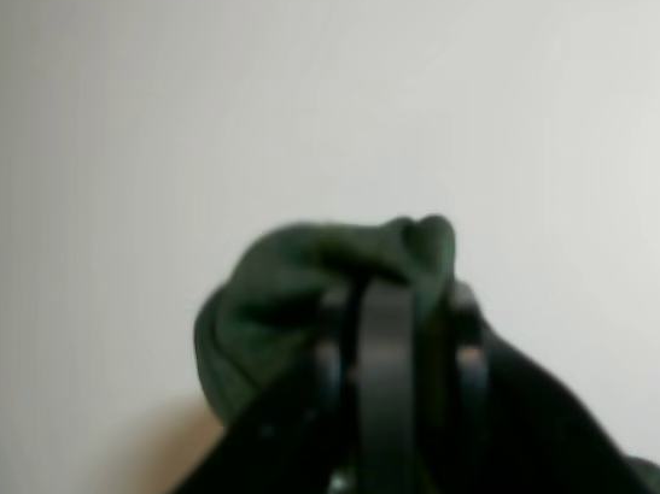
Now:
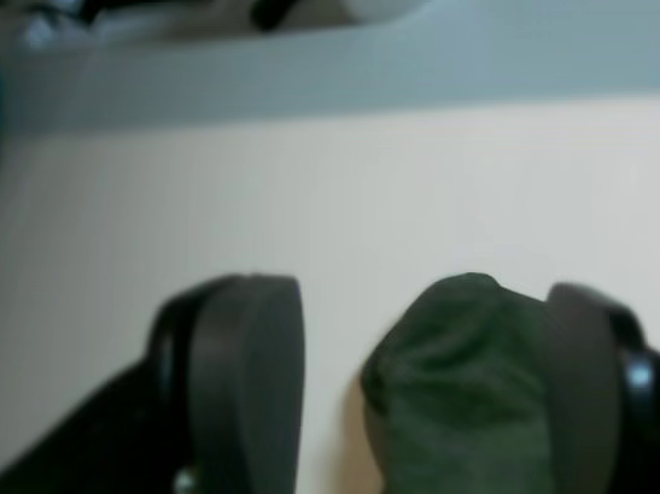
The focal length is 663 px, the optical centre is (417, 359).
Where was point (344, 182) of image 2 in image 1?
[87, 14]
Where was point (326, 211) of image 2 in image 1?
[69, 45]
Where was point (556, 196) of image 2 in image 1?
[295, 7]
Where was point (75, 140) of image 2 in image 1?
out of view
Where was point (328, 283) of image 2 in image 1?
[76, 119]
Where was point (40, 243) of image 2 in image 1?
out of view
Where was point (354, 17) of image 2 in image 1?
out of view
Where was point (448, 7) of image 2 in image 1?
out of view
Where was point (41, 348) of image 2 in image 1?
out of view
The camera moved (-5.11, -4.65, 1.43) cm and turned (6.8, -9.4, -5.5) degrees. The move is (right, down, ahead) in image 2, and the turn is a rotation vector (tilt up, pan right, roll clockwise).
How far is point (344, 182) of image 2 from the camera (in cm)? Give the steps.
In image 1: (87, 14)
Lens distortion: small
Corrected for the turn = (87, 14) rotated by (-6.8, 9.4, 5.5) degrees = (253, 104)
Shift in x = 253 − 344 = -91 px
Pixels from centre = 253 − 417 = -164 px
Depth = (focal length × move right − pixels from centre × move ahead) ÷ shift = (663 × (-5.11) − (-164) × 1.43) ÷ (-91) = (-3387.93 − (-234.52)) ÷ (-91) = -3153.41 ÷ (-91) = 34.7 cm
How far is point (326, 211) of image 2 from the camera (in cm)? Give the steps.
In image 1: (69, 45)
Lens distortion: small
Corrected for the turn = (69, 45) rotated by (-6.8, 9.4, 5.5) degrees = (234, 130)
Shift in x = 234 − 326 = -92 px
Pixels from centre = 234 − 417 = -183 px
Depth = (focal length × move right − pixels from centre × move ahead) ÷ shift = (663 × (-5.11) − (-183) × 1.43) ÷ (-92) = (-3387.93 − (-261.69)) ÷ (-92) = -3126.24 ÷ (-92) = 34.0 cm
